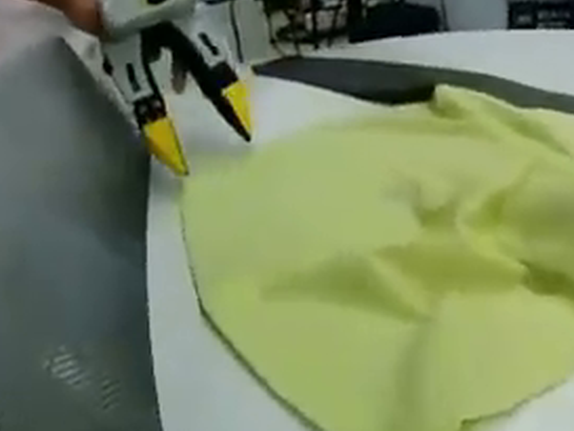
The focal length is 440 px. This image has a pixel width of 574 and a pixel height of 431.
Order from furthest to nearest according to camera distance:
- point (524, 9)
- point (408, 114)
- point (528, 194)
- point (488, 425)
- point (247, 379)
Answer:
1. point (524, 9)
2. point (408, 114)
3. point (528, 194)
4. point (247, 379)
5. point (488, 425)

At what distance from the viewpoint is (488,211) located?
20.4 centimetres

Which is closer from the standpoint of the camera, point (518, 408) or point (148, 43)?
point (518, 408)

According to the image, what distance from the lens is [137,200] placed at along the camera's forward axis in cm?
34.4

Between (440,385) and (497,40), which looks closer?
(440,385)

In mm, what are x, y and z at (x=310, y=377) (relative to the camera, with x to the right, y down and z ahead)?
(7, 64, 170)

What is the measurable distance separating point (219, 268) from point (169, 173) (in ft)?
0.535

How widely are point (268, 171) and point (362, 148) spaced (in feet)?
0.240

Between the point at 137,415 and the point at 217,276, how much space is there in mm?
88

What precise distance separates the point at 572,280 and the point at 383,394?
0.098m

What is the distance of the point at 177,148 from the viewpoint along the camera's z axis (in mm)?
330

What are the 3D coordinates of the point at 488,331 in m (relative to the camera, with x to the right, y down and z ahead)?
(0.083, 0.048, 0.167)

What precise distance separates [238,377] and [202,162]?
0.748ft

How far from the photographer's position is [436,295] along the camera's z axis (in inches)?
7.52

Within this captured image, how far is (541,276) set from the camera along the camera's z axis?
17.7 cm

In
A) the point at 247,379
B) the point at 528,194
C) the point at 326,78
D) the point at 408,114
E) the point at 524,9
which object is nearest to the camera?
the point at 247,379

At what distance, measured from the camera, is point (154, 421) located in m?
0.180

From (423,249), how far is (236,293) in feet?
0.314

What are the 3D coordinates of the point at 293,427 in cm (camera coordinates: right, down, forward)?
(-0.1, 7.8, 15.4)

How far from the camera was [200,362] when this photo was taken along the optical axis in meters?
0.193

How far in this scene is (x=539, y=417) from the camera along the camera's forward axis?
0.130 meters

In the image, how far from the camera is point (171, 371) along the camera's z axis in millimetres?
193

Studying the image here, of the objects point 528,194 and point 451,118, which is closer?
point 528,194
